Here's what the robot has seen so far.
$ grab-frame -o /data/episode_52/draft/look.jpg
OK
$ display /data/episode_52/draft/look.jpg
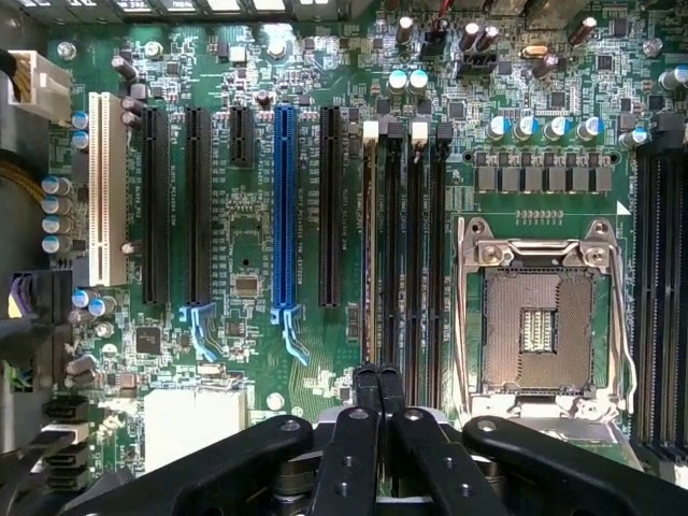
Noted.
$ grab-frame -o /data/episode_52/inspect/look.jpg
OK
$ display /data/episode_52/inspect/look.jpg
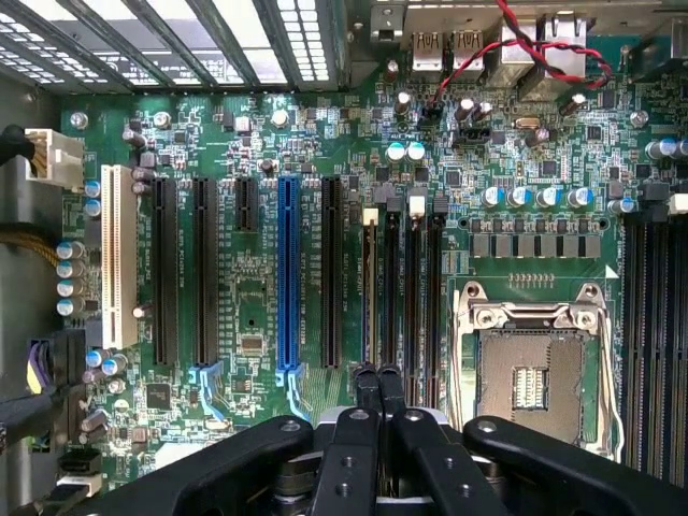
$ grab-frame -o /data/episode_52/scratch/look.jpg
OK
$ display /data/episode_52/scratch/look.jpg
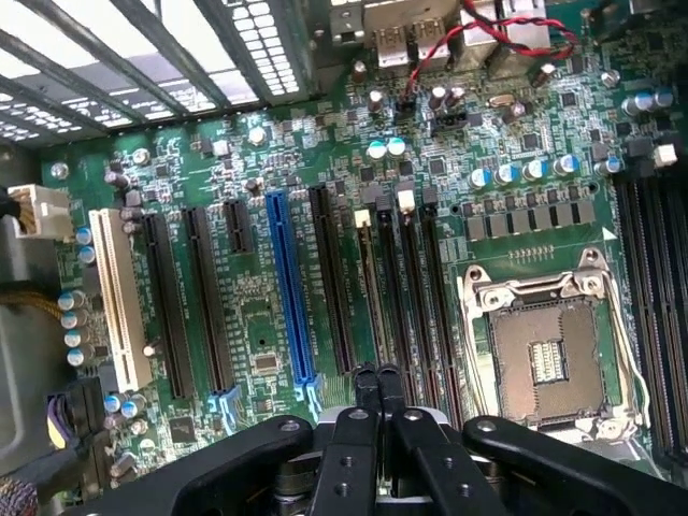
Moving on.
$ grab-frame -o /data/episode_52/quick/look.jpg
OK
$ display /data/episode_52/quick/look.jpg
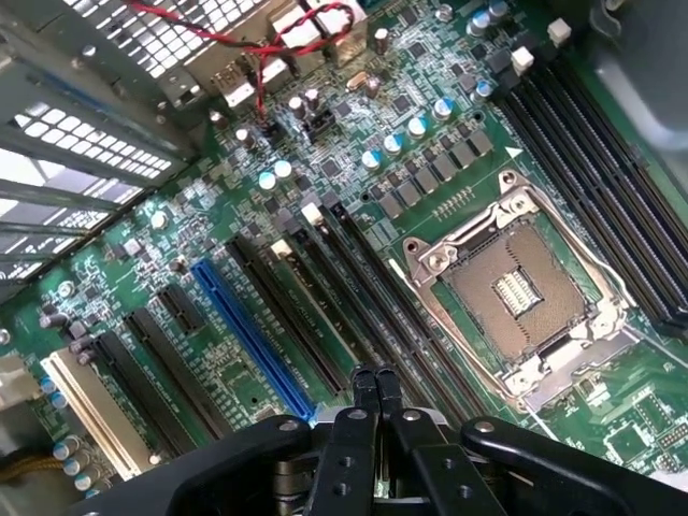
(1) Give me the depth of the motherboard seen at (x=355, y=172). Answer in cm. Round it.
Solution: 20 centimetres.
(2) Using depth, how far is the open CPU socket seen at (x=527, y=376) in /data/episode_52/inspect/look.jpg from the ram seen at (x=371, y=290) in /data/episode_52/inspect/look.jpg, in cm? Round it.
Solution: 9 centimetres.
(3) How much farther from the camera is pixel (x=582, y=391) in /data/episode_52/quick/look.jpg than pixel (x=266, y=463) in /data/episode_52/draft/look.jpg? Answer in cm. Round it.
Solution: 11 centimetres.
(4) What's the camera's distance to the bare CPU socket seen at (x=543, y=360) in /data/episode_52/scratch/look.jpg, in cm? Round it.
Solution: 20 centimetres.
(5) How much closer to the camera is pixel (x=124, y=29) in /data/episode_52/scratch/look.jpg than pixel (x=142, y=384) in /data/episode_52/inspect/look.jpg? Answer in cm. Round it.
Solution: 8 centimetres.
